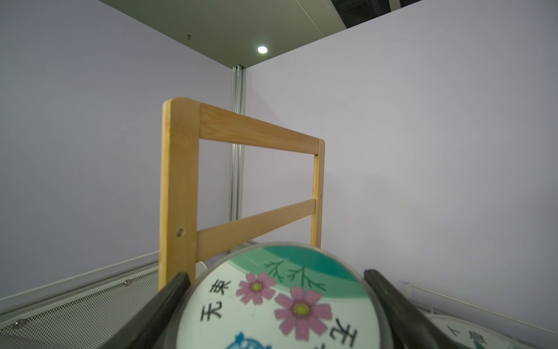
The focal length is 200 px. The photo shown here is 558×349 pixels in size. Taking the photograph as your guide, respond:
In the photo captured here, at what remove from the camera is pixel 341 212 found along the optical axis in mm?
462

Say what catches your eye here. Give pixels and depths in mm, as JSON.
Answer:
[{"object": "lid", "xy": [281, 304], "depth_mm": 76}]

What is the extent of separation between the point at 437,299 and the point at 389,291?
41.5 cm

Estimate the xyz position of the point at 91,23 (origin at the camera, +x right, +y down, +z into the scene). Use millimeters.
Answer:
(-351, -261, 373)

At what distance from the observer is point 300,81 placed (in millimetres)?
524

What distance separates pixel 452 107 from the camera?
0.344 m

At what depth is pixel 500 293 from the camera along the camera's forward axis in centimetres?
31.2

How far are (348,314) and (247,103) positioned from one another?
2.100ft

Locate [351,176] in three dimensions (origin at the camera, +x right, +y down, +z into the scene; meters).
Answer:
(0.175, 0.013, 0.448)

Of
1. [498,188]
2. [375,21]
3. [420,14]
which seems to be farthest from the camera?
[375,21]

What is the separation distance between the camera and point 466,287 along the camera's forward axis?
0.336 m

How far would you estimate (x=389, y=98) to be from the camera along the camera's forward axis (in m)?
0.402

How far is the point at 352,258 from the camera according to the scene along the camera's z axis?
0.449m

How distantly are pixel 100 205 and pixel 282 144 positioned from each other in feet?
1.369

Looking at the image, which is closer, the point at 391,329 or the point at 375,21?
the point at 391,329

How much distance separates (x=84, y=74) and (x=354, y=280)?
529 millimetres

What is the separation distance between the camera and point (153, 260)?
18.62 inches
